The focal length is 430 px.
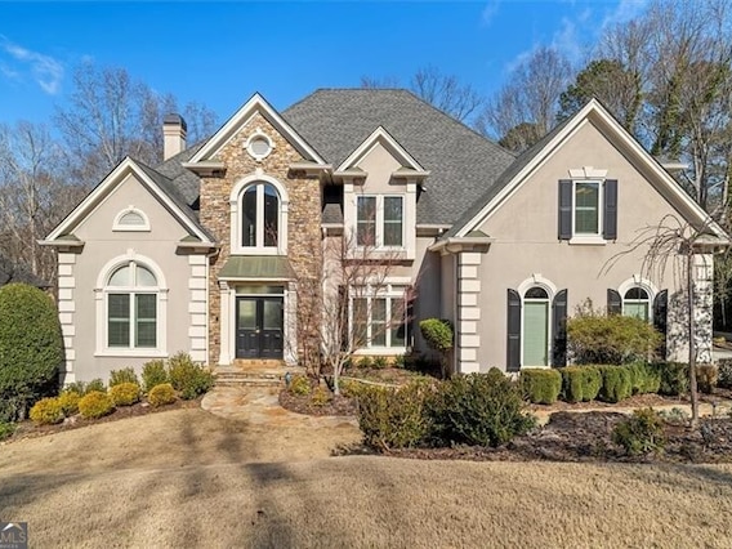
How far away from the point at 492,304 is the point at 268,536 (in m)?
10.0

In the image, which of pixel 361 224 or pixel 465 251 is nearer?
pixel 465 251

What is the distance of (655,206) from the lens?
13002 mm

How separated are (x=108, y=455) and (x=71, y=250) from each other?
24.8 ft

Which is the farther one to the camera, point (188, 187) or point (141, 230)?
point (188, 187)

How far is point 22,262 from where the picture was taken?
2789cm

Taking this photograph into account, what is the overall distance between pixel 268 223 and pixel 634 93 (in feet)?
90.8

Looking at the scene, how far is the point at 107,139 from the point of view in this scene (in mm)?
31441

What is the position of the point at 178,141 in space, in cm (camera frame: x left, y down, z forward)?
(830, -591, 1873)

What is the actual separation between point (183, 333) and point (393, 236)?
7631 millimetres

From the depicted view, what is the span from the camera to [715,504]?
15.3 ft

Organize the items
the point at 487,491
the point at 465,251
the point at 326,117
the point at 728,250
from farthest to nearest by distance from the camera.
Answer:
1. the point at 326,117
2. the point at 728,250
3. the point at 465,251
4. the point at 487,491

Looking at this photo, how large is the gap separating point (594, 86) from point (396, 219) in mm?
23771

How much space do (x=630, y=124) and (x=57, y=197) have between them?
133 ft

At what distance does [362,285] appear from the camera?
13.1 metres

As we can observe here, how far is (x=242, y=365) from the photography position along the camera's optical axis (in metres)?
14.2

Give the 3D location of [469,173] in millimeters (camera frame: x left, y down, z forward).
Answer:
(-4261, -4162, 17582)

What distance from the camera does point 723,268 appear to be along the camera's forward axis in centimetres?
1869

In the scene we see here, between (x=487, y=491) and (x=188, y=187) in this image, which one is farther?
(x=188, y=187)

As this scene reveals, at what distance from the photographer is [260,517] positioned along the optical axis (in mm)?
4414

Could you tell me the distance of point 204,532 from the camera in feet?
13.6

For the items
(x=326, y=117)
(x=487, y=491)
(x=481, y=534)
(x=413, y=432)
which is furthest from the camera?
(x=326, y=117)

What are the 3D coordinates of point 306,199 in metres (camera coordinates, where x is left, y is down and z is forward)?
(2.04, -2.57, 14.45)
